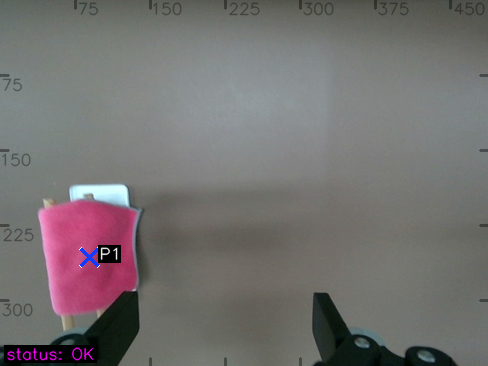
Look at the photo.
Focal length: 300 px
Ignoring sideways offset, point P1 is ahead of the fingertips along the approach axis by 30 cm.
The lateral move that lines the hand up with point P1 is 24 cm to the left.
